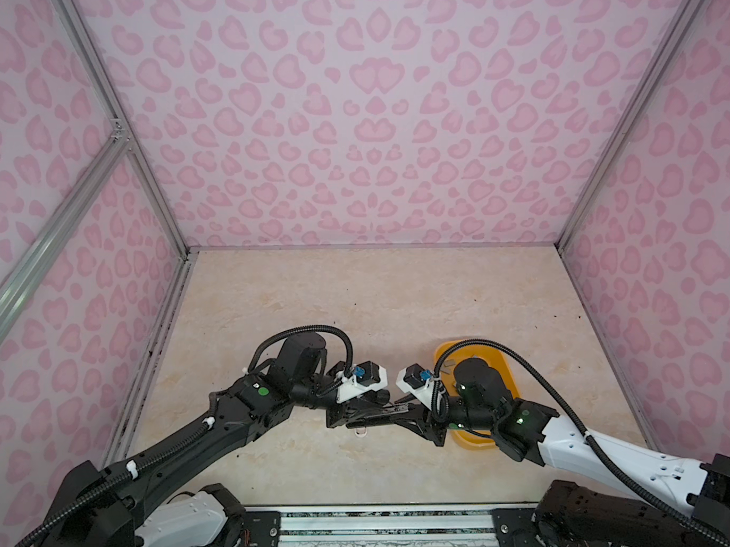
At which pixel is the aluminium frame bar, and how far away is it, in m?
(28, 266), 0.660 m
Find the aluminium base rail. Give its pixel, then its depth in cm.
(339, 543), 74.1 cm
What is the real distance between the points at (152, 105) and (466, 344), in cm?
87.7
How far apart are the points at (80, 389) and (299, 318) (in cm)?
50.4
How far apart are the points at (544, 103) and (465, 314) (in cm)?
54.8
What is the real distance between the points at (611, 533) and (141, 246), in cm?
114.8
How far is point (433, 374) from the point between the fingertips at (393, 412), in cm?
15.4
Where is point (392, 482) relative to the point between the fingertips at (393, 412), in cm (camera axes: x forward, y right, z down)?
3.9, 0.2, 15.6
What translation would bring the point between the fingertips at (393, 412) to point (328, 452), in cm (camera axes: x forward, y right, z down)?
7.5, -12.9, 11.1
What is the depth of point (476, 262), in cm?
120.1
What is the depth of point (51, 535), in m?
0.42
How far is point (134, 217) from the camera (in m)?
1.03
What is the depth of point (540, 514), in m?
0.67
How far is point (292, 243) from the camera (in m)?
1.27
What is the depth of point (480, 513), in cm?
78.0
